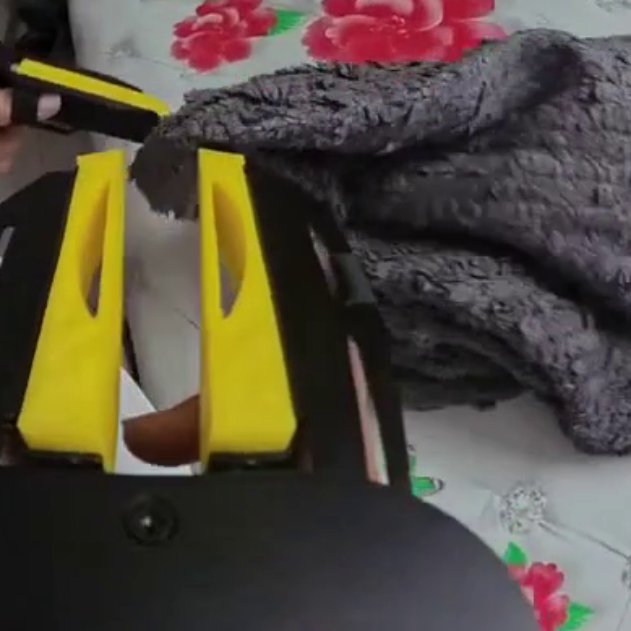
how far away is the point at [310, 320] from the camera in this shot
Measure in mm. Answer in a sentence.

The camera is separated from the point at [310, 320] by 84 mm.

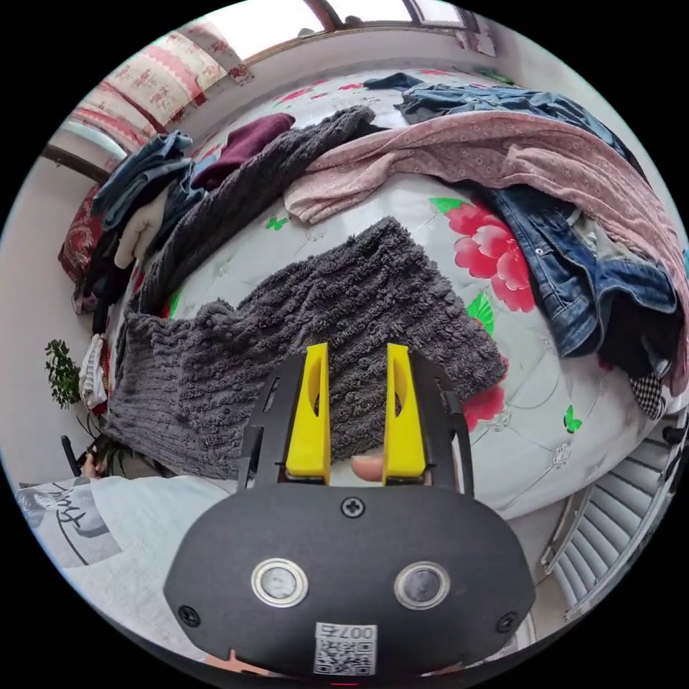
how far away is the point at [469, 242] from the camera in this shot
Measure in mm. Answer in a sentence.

The camera is separated from the point at [469, 242] by 202 mm.

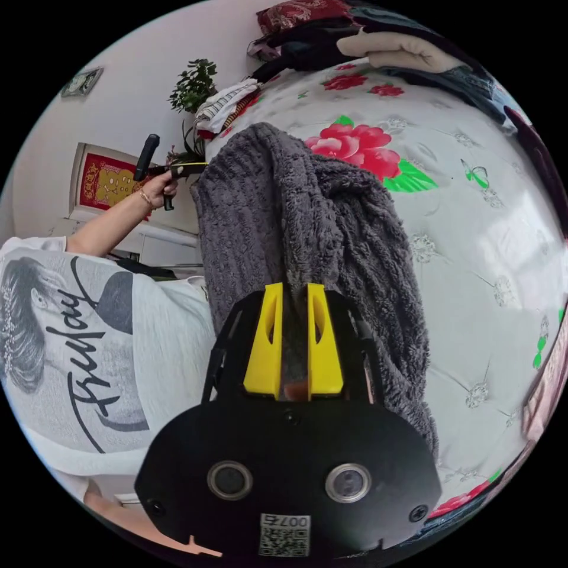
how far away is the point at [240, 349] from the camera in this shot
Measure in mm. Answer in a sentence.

The camera is separated from the point at [240, 349] by 75 mm.

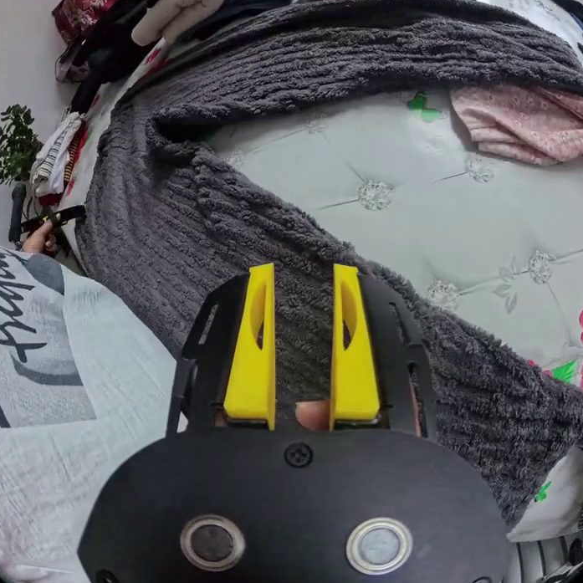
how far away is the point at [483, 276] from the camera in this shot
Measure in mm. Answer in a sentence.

The camera is separated from the point at [483, 276] by 167 mm.

